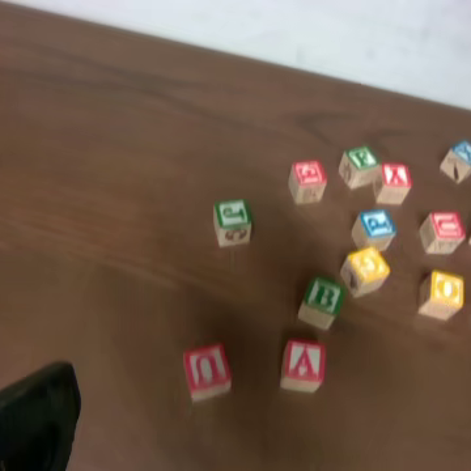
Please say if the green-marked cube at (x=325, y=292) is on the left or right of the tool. right
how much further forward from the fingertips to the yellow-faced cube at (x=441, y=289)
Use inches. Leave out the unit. 10
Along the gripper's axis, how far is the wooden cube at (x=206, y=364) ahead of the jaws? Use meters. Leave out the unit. 0.17
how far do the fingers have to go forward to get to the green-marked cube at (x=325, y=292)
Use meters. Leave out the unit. 0.23
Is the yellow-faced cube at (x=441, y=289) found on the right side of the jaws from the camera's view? Yes.
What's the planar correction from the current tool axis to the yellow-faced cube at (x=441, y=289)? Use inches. right 6, down 5
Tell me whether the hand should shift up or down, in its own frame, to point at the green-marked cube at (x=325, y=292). down
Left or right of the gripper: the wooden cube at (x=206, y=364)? left
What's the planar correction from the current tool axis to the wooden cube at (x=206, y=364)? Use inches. left 2, down 6
